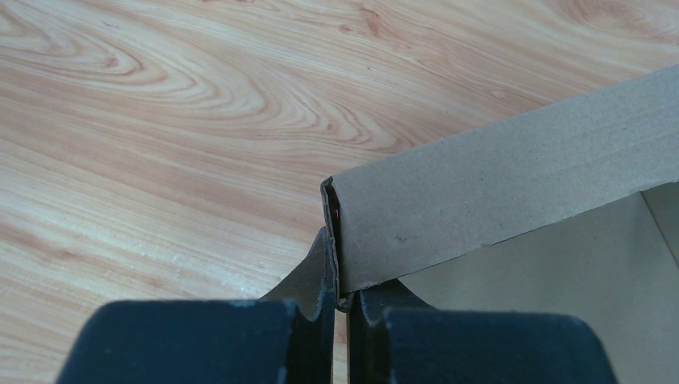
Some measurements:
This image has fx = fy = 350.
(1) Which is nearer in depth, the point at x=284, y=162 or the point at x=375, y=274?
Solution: the point at x=375, y=274
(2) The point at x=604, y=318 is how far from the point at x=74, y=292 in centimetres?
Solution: 31.9 cm
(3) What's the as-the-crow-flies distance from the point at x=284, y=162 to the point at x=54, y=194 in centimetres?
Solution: 13.8 cm
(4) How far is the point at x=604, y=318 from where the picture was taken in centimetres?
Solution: 21.5 cm
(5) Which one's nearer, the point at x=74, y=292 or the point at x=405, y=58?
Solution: the point at x=74, y=292
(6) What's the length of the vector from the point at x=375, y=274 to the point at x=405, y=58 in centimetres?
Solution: 19.3 cm
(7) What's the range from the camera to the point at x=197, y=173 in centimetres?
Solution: 21.4 cm
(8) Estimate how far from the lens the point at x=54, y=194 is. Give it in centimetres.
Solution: 20.5 cm
